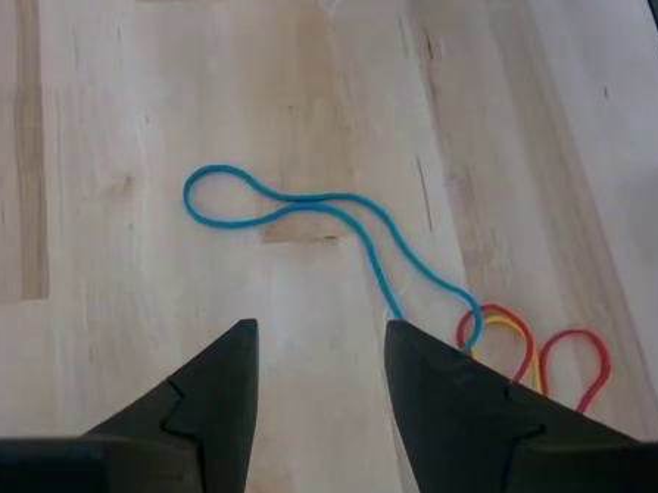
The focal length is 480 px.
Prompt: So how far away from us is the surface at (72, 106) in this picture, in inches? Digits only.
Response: 7.8

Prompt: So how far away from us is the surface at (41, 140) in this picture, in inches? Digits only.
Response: 7.6

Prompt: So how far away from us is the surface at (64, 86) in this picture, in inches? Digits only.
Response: 7.9

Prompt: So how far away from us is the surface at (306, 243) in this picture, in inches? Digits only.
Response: 8.1

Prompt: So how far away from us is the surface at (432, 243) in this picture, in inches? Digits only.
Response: 8.6

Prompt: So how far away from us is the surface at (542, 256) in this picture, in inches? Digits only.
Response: 9.0

